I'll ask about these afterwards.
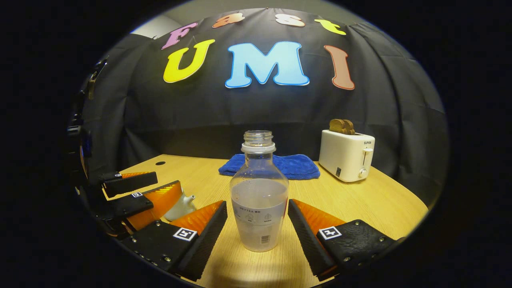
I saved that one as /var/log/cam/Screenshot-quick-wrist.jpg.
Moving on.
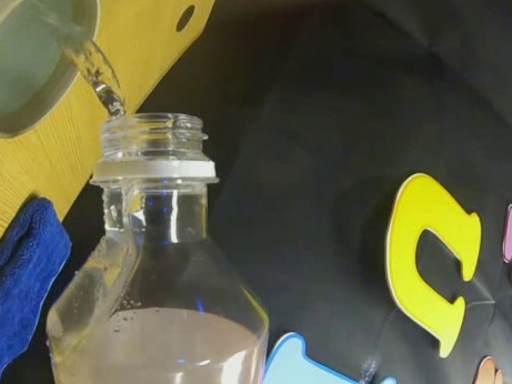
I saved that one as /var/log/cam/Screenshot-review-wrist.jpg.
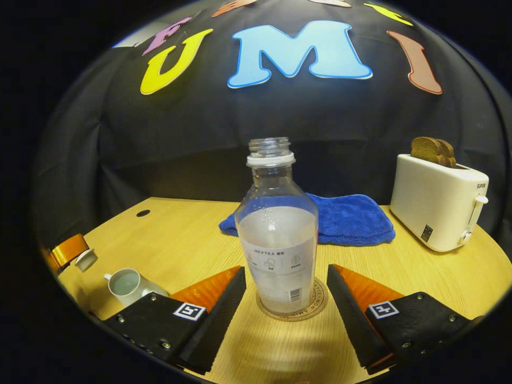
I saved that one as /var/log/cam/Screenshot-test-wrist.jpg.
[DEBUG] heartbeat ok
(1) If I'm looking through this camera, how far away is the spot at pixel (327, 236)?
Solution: 9.8 inches
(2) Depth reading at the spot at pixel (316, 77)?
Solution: 10.3 inches
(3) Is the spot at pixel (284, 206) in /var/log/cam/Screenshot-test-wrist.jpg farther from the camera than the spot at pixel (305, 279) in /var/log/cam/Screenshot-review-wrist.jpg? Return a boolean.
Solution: false
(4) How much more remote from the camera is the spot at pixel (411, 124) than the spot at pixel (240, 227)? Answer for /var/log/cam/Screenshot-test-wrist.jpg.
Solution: 5.1 inches
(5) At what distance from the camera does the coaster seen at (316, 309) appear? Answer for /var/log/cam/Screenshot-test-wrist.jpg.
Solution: 5.0 inches
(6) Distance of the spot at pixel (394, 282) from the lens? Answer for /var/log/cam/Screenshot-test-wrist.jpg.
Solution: 5.1 inches
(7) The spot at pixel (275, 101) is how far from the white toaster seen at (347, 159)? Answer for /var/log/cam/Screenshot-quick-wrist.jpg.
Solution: 13.4 inches
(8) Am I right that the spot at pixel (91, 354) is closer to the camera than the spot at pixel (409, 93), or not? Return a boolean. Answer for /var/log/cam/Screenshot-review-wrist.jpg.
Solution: true
